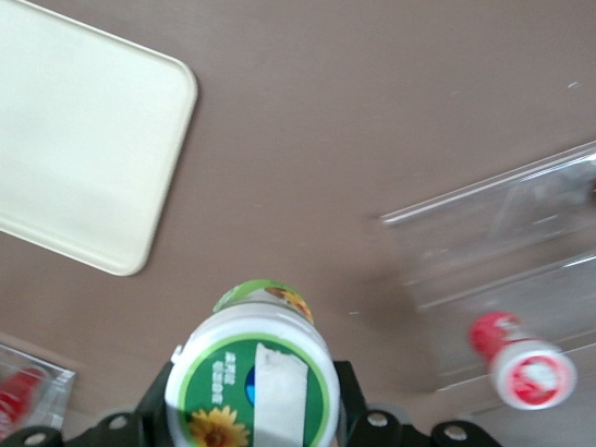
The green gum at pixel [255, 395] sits 126 mm from the camera.
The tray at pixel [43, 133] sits 490 mm from the camera.
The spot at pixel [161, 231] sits 508 mm from the camera.
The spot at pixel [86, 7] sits 463 mm from the camera.
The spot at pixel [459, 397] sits 533 mm from the camera.
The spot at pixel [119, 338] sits 539 mm from the camera.
